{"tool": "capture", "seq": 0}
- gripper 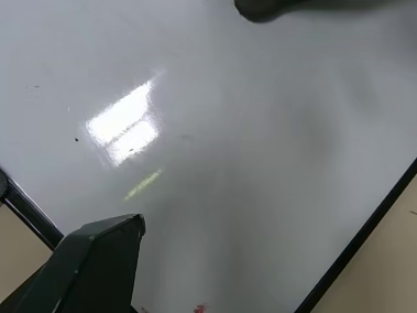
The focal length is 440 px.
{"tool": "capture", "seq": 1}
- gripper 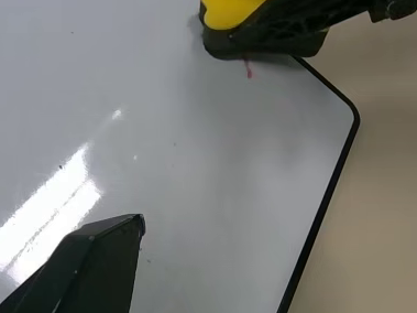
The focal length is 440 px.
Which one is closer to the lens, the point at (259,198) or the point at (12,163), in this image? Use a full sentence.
Weighing the point at (259,198) against the point at (12,163) for camera distance, the nearer is the point at (12,163).
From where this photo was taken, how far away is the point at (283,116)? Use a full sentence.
Along the camera's viewing axis, the point at (283,116) is 9.5 inches out.
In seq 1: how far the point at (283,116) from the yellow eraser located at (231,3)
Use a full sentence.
In the real scene, the point at (283,116) and the yellow eraser located at (231,3) are separated by 2.6 inches, point to point.
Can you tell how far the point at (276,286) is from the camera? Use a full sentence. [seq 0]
The range from the camera to the point at (276,286) is 5.5 inches.
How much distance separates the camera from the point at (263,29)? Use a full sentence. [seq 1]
The camera sees the point at (263,29) at a depth of 8.2 inches.
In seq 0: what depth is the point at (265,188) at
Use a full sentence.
The photo places the point at (265,188) at a depth of 5.8 inches.
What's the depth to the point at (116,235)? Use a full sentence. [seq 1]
The point at (116,235) appears at a camera distance of 3.4 inches.
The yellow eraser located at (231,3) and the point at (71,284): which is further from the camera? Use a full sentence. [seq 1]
Of the yellow eraser located at (231,3) and the point at (71,284), the more remote from the camera is the yellow eraser located at (231,3).
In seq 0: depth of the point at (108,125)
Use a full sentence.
By my estimate, the point at (108,125) is 5.4 inches from the camera.
